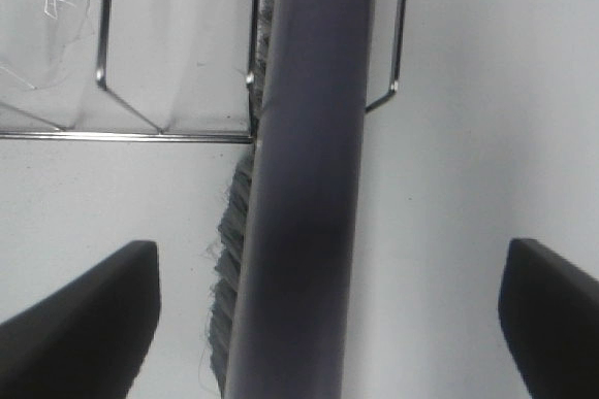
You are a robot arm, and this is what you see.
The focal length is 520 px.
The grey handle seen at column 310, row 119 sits 0.05m from the gripper's fingertips.
